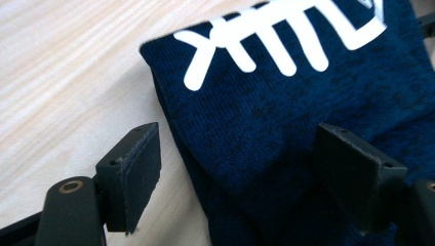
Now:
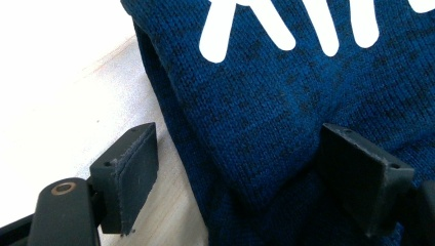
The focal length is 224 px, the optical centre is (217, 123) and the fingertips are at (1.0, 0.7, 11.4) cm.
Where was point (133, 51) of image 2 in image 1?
[149, 76]
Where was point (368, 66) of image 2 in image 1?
[328, 84]
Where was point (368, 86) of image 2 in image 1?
[332, 99]
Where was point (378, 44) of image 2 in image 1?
[329, 69]
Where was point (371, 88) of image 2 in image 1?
[334, 101]
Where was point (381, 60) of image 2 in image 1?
[335, 81]
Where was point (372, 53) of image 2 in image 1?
[327, 75]
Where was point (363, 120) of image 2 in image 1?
[337, 123]
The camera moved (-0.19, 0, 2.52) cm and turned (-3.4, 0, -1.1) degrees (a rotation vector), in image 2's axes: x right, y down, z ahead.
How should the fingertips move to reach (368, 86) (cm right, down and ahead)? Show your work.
In image 1: (332, 99)
Lens distortion: small
With the camera's turn undone = (332, 99) rotated by (3.4, 0, 1.1) degrees = (333, 88)
Disparity in x = 333 - 368 = -35 px
Pixels from centre = 333 - 217 = 116 px
Depth = (focal length · move right - pixels from centre · move ahead) / disparity = (224 · (-0.19) - 116 · 2.52) / (-35) = (-42.56 - 292.32) / (-35) = -334.88 / (-35) = 9.6 cm
Right of the camera = (x - centre x) · depth / focal length = (368 - 217) · 9.6 / 224 = 6.5 cm
Down from the camera = (y - centre y) · depth / focal length = (86 - 123) · 9.6 / 224 = -1.6 cm
Offset = (right, down, depth) - fingertips = (6.5, -1.6, 9.6) - (1.0, 0.7, 11.4) = (5.5, -2.3, -1.8) cm
Between the fingers? no
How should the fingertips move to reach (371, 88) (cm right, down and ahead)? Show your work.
In image 1: (334, 101)
Lens distortion: small
With the camera's turn undone = (334, 101) rotated by (3.4, 0, 1.1) degrees = (335, 90)
Disparity in x = 335 - 371 = -36 px
Pixels from centre = 335 - 217 = 118 px
Depth = (focal length · move right - pixels from centre · move ahead) / disparity = (224 · (-0.19) - 118 · 2.52) / (-36) = (-42.56 - 297.36) / (-36) = -339.92 / (-36) = 9.4 cm
Right of the camera = (x - centre x) · depth / focal length = (371 - 217) · 9.4 / 224 = 6.5 cm
Down from the camera = (y - centre y) · depth / focal length = (88 - 123) · 9.4 / 224 = -1.5 cm
Offset = (right, down, depth) - fingertips = (6.5, -1.5, 9.4) - (1.0, 0.7, 11.4) = (5.5, -2.2, -2.0) cm
Between the fingers? no
